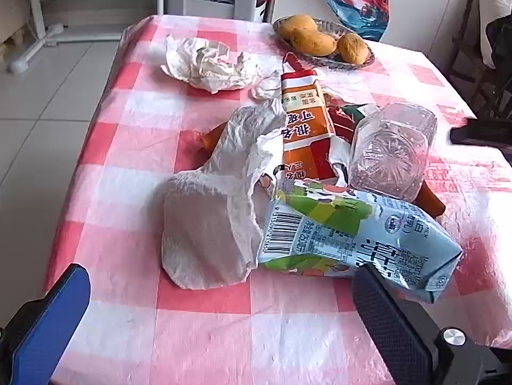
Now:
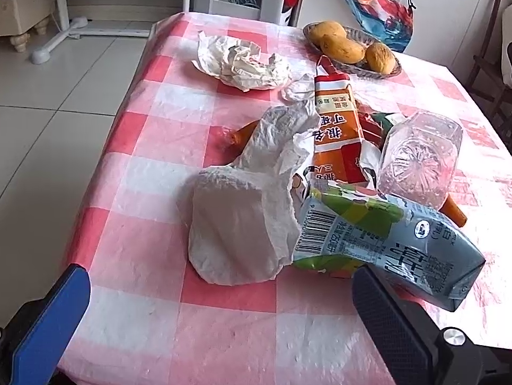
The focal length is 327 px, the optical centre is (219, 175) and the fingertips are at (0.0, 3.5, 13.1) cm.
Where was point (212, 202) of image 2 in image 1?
[182, 208]
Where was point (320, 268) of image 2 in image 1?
[291, 268]
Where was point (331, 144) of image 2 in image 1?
[300, 142]
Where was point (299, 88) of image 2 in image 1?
[269, 85]
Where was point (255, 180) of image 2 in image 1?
[222, 184]
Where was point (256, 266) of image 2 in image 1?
[227, 270]
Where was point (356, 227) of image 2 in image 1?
[324, 226]
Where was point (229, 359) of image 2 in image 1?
[208, 362]
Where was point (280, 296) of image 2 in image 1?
[254, 297]
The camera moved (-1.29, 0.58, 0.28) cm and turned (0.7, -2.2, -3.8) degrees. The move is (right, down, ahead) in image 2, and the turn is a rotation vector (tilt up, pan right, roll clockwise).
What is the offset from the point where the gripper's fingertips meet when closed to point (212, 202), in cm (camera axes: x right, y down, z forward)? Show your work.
Same point in image 1: (182, 208)
Lens distortion: small
Corrected for the turn = (182, 208) rotated by (-0.7, 2.2, 3.8) degrees = (192, 210)
Disparity in x = 192 − 212 = -20 px
Pixels from centre = 192 − 219 = -27 px
Depth = (focal length × move right − pixels from centre × move ahead) ÷ disparity = (327 × (-1.29) − (-27) × 0.28) ÷ (-20) = (-421.83 − (-7.56)) ÷ (-20) = -414.27 ÷ (-20) = 20.7 cm
Right of the camera = (x − centre x) × depth ÷ focal length = (212 − 219) × 20.7 ÷ 327 = -0.4 cm
Down from the camera = (y − centre y) × depth ÷ focal length = (202 − 175) × 20.7 ÷ 327 = 1.7 cm
Offset = (right, down, depth) − fingertips = (-0.4, 1.7, 20.7) − (0.0, 3.5, 13.1) = (-0.4, -1.8, 7.6) cm
Is that point where the fingertips would close? no
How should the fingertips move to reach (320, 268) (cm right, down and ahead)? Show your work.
Same point in image 1: (291, 268)
Lens distortion: too large to triangulate
Depth ≈ 17.8 cm
Right of the camera ≈ 5.9 cm
Down from the camera ≈ 5.4 cm
Offset = (right, down, depth) − fingertips = (5.9, 5.4, 17.8) − (0.0, 3.5, 13.1) = (5.9, 1.9, 4.7) cm
Is that point where the fingertips would close? no
